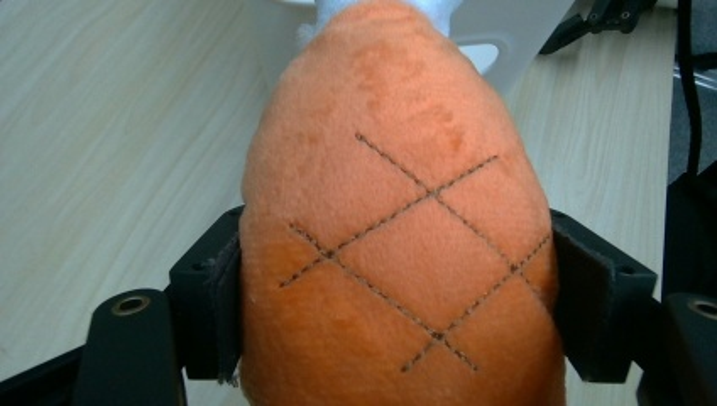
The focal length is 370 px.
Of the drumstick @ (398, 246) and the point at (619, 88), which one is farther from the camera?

the point at (619, 88)

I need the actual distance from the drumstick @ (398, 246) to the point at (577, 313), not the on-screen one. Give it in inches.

1.6 inches

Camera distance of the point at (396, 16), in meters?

0.078 meters

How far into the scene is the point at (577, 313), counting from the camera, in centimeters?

7.4 centimeters

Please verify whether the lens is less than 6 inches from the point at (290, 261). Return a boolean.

true

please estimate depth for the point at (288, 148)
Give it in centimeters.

7.3 centimeters

